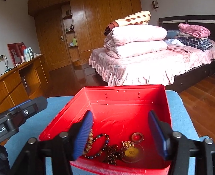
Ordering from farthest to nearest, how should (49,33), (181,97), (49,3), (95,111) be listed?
(49,33) → (49,3) → (181,97) → (95,111)

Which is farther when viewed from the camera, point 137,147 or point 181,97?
point 181,97

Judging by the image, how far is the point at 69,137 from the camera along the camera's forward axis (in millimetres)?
74

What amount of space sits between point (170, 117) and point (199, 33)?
5.050 feet

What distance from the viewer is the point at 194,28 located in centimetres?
105.5

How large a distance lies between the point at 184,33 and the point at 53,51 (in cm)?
373.2

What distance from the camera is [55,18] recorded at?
303.0 centimetres

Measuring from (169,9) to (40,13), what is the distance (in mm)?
3862

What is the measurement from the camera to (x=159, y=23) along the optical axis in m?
2.64

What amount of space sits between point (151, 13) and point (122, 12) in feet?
2.99

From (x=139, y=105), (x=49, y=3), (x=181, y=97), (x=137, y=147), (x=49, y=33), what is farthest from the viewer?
(x=49, y=33)

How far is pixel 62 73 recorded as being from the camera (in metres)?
3.14

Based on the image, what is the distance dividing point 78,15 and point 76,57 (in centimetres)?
131.5

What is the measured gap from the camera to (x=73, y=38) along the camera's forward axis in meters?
3.18

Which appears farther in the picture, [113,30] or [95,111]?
[113,30]

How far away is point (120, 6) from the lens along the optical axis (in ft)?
9.71

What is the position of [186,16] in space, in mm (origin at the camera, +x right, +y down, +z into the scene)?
(1695, -1573, 1726)

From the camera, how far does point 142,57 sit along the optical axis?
3.381ft

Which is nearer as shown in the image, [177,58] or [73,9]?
[177,58]

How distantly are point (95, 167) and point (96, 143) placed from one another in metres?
0.10

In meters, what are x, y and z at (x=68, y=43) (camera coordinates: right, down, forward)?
(-1.259, -1.364, 3.263)

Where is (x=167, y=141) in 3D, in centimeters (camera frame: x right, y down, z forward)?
(4.0, 3.8, 6.5)

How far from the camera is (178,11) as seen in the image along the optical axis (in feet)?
6.21
